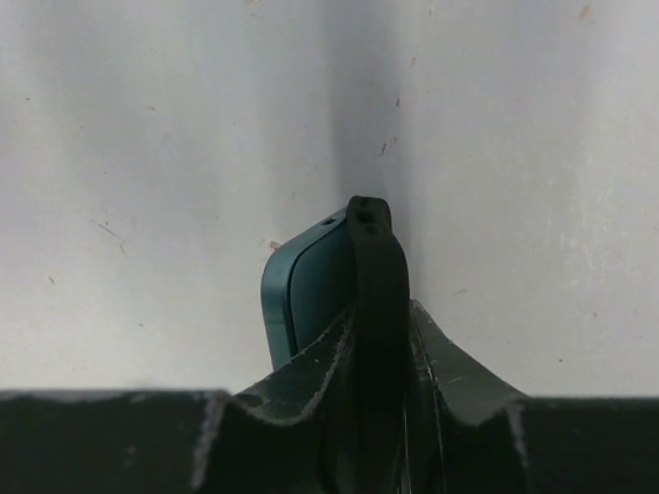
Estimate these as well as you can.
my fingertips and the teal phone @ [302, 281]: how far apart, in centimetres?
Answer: 3.1
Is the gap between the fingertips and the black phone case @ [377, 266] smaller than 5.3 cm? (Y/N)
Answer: Y.
